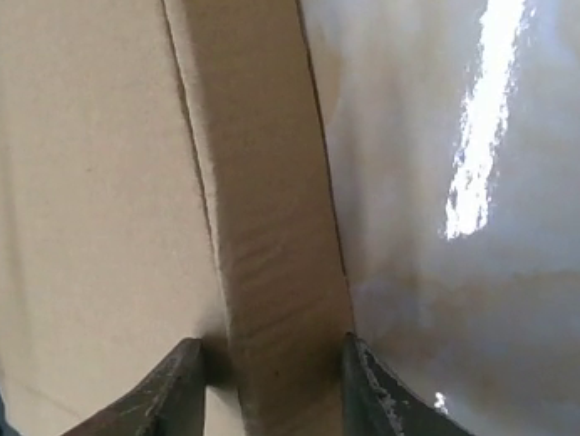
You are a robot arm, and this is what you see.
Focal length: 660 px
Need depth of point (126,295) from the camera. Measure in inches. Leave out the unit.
6.7
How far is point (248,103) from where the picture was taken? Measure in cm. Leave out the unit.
13.5
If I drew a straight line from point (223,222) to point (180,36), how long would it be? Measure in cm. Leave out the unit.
3.7
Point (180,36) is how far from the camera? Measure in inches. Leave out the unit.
5.0
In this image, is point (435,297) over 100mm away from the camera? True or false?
true
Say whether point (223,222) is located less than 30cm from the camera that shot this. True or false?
true
